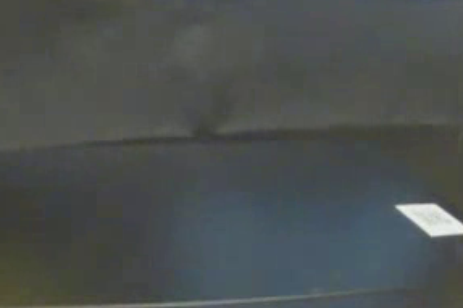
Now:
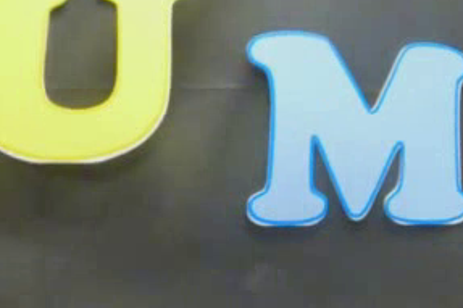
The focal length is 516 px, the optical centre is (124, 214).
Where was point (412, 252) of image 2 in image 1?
[405, 20]
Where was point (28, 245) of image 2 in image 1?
out of view
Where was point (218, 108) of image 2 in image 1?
out of view
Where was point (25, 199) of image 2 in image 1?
out of view
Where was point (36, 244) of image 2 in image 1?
out of view
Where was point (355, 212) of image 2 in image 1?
out of view
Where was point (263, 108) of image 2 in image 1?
out of view
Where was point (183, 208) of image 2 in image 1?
out of view
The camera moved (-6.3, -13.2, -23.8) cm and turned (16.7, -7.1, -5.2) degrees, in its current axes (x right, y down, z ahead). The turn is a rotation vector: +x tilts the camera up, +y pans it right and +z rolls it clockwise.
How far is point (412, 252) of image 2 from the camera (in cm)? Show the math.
Match in image 1: (405, 20)
Lens distortion: too large to triangulate
Depth by eye ~ 71.3 cm
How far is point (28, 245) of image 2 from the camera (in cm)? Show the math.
Match in image 1: out of view, so can't triangulate
Depth by eye ~ 78.9 cm
